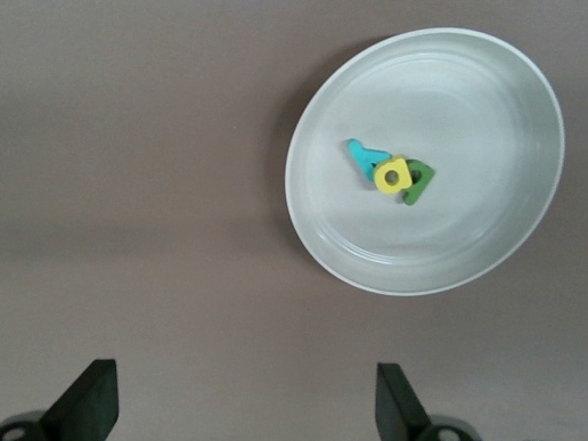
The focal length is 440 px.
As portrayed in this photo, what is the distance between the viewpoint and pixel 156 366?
0.402 m

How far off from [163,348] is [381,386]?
296mm

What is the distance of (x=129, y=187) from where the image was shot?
1.074ft

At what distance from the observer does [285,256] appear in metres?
0.362

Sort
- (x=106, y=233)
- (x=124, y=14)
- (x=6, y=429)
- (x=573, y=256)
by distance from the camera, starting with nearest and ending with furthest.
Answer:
1. (x=6, y=429)
2. (x=124, y=14)
3. (x=106, y=233)
4. (x=573, y=256)

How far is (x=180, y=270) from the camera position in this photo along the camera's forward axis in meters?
0.361

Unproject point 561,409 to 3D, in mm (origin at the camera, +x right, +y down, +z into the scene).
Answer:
(271, 192, 456)

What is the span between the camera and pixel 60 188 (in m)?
0.324

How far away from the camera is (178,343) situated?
0.393 metres

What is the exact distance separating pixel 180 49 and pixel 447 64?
18.0 centimetres

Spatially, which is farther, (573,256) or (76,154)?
(573,256)

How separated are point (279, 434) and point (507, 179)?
324 mm

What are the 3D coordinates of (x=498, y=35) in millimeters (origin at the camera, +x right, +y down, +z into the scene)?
(139, -126, 301)

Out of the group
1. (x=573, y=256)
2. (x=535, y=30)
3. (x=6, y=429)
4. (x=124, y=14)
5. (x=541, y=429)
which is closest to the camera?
(x=6, y=429)

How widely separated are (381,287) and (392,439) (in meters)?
0.231

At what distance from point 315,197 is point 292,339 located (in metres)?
0.141

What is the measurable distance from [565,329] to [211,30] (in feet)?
1.312

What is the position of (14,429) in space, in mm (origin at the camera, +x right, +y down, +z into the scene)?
(-69, 51, 106)

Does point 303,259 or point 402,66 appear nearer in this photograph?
point 402,66

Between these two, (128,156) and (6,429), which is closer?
(6,429)

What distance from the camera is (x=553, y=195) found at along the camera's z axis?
0.354 m

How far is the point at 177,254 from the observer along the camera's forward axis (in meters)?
0.354

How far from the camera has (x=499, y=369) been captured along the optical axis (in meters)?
0.428
